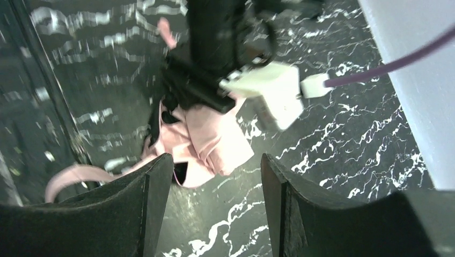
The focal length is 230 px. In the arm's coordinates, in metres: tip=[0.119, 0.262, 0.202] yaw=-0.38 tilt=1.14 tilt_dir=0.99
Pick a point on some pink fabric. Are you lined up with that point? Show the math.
Pink fabric: pixel (204, 141)
Where the gripper would land if it went straight down: (163, 171)
Gap right in the picture ≈ 0.043 m
Gap up in the picture ≈ 0.038 m
Picture right, in the arm's axes = (cos(yaw), sin(yaw)) = (cos(-0.38), sin(-0.38)) = (0.929, -0.371)
Picture up, in the arm's axes = (-sin(yaw), cos(yaw)) = (0.371, 0.929)
Move = gap right × picture right + gap up × picture up = 0.043 × (0.929, -0.371) + 0.038 × (0.371, 0.929) = (0.054, 0.019) m
Target = tip + move = (0.119, 0.262) + (0.054, 0.019) = (0.173, 0.281) m
Distance to move = √(0.054² + 0.019²) = 0.057 m
Lined up (within 0.02 m)? 0.057 ≥ 0.02, so no
